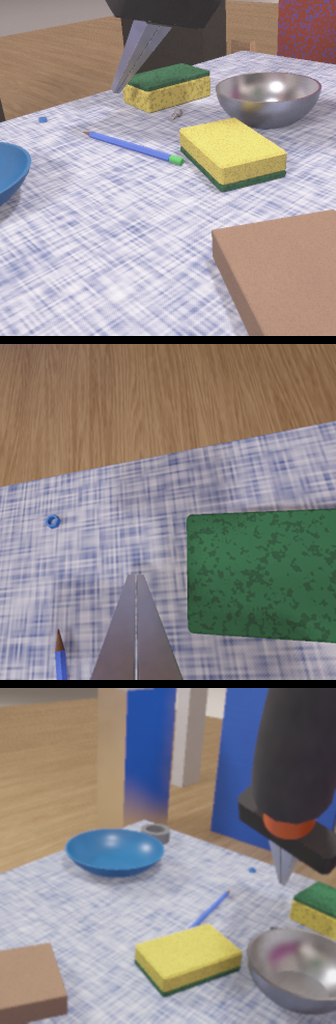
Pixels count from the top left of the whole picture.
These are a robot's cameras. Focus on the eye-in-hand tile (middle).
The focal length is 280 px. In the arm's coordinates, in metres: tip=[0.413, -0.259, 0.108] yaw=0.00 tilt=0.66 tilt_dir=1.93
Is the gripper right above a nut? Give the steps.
Nut: at (51, 519)
Spot straight below the gripper: (147, 586)
Offset right in the image ≈ -0.077 m
Offset up in the image ≈ 0.054 m
Image right, in the arm's axes = (cos(yaw), sin(yaw)) = (cos(0.00), sin(0.00)) = (1.000, 0.000)
Image up, in the arm's axes = (-sin(yaw), cos(yaw)) = (0.000, 1.000)
Move = offset right × image right + offset up × image up = -0.077 × (1.000, 0.000) + 0.054 × (0.000, 1.000) = (-0.077, 0.054) m
Goal = tip + move = (0.413, -0.259) + (-0.077, 0.054) = (0.336, -0.205) m
Distance to move = √((-0.077)² + 0.054²) = 0.094 m
Lined up (within 0.02 m)? 0.094 ≥ 0.02, so no
